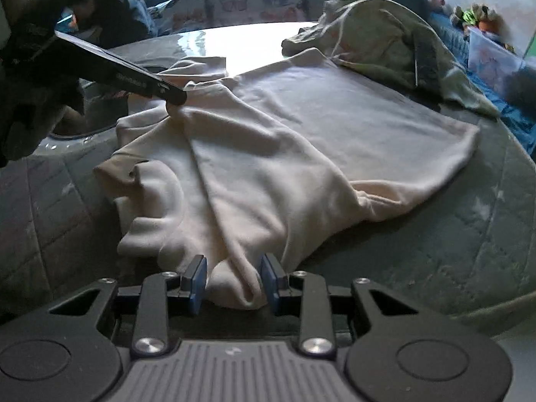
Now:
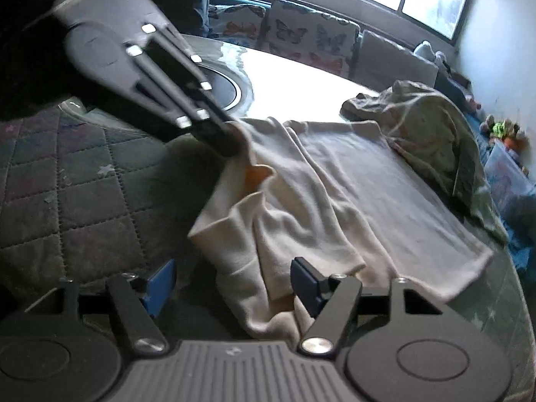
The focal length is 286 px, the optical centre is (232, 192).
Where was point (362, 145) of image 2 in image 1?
[303, 74]
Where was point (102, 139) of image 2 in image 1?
[61, 165]
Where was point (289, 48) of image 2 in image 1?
[240, 16]
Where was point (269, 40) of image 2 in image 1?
[218, 17]
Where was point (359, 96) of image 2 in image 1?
[299, 31]
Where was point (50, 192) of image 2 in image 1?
[29, 223]
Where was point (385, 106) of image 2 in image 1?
[322, 30]
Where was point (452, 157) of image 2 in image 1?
[407, 51]
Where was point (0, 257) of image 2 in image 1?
[2, 288]
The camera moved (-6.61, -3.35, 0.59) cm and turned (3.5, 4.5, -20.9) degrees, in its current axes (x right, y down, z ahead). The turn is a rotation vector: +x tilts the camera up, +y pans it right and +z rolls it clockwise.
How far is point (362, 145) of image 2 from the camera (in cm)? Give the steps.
Same point in image 1: (303, 74)
Lens distortion: too large to triangulate
Depth ~ 36.9 cm
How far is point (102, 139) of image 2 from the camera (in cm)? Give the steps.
Same point in image 1: (61, 165)
Lens distortion: too large to triangulate
Depth ~ 27.9 cm
